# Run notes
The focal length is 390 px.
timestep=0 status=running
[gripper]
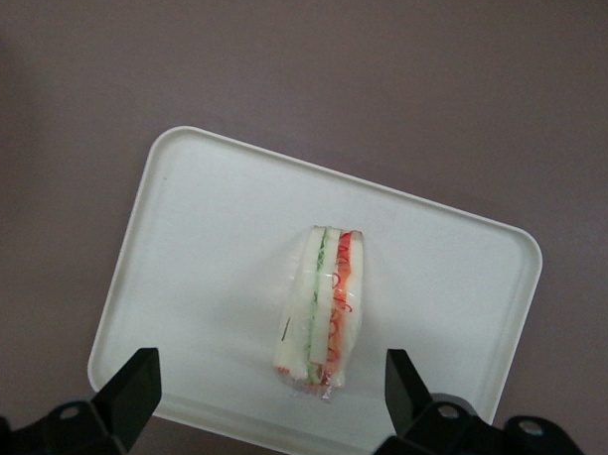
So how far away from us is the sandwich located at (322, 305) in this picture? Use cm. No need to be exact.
Looks like 31 centimeters.
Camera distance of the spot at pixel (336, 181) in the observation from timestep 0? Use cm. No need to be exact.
It's roughly 36 centimeters from the lens.
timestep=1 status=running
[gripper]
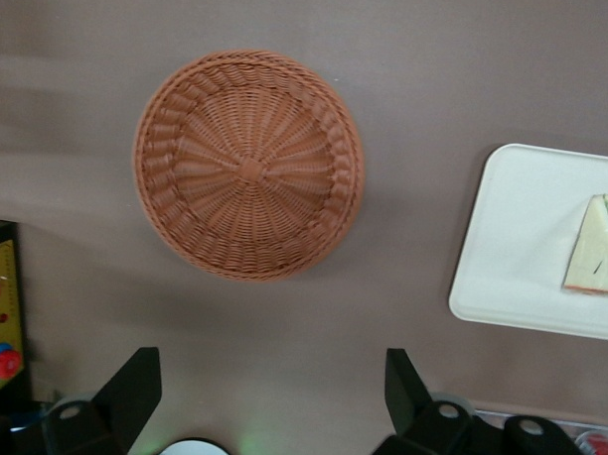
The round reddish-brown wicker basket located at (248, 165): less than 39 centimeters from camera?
No
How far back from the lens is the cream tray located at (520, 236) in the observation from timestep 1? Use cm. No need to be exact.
I'd estimate 55 centimeters.
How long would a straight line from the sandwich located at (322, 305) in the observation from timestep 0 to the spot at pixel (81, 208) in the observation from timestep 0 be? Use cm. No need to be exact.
I get 24 centimeters.
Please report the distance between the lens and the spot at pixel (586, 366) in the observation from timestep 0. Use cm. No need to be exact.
Maybe 37 centimeters.
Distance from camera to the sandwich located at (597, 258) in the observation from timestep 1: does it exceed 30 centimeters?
Yes
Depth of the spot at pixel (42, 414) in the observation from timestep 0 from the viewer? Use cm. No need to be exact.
Its depth is about 36 centimeters.
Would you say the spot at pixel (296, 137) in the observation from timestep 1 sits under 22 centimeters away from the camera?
No
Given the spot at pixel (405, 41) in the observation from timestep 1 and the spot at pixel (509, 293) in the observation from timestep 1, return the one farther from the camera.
My answer is the spot at pixel (509, 293) in the observation from timestep 1.
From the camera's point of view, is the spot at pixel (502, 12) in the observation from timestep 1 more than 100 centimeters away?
No
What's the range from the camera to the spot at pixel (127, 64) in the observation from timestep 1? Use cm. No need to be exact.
The spot at pixel (127, 64) in the observation from timestep 1 sits about 51 centimeters away.
